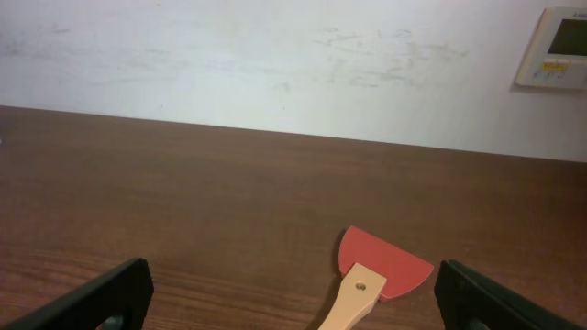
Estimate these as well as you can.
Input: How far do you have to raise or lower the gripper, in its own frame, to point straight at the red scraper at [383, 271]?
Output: Down 0.154 metres.
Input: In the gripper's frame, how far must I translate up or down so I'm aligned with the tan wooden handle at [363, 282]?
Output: Down 0.152 metres.
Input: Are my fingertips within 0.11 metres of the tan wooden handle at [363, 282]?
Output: No.
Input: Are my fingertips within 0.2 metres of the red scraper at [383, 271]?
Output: No.
